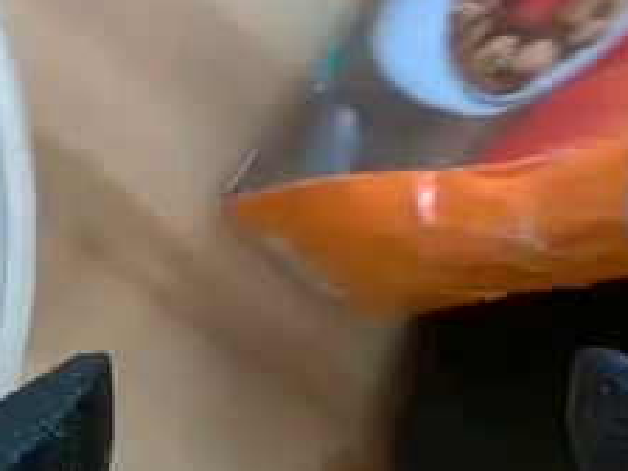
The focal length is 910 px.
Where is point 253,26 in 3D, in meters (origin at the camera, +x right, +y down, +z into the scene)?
(-0.021, -0.073, 0.320)

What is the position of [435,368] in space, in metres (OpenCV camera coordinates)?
(0.042, 0.046, 0.318)

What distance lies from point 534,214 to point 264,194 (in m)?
0.10

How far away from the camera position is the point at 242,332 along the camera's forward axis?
1.015 feet

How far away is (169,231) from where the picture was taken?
300 millimetres

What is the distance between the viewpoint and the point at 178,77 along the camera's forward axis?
12.02 inches

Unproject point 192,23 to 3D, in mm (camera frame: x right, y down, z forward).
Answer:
(-42, -72, 309)

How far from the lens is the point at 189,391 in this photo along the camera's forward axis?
0.30 metres

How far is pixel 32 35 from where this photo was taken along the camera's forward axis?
283mm

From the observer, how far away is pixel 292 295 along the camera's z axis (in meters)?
0.32

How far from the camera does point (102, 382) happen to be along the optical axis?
101 millimetres

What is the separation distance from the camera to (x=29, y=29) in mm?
283

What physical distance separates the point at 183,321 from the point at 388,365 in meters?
0.08

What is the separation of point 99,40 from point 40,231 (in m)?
0.07

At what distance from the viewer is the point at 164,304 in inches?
11.69

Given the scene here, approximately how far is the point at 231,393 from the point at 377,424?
0.06 meters

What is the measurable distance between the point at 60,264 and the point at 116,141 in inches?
1.72
